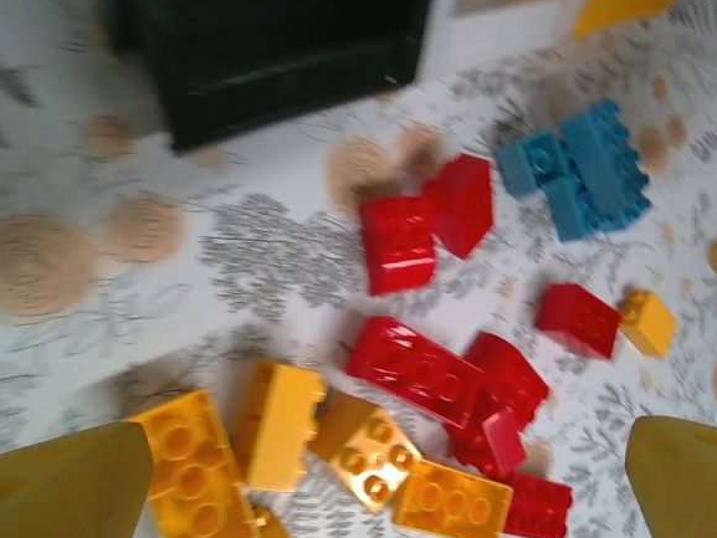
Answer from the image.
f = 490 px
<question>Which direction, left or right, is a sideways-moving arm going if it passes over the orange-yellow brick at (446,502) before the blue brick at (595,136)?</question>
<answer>right</answer>
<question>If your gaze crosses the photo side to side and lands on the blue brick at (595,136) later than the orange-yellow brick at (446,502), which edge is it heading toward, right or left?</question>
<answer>right</answer>
